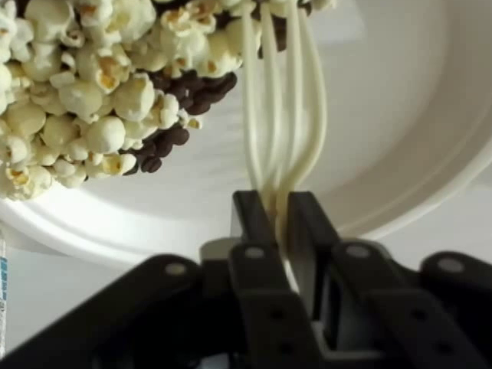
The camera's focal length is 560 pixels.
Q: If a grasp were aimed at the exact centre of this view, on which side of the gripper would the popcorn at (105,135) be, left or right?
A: left
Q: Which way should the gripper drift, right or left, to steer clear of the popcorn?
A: right
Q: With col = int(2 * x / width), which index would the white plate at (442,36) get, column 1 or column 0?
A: column 1
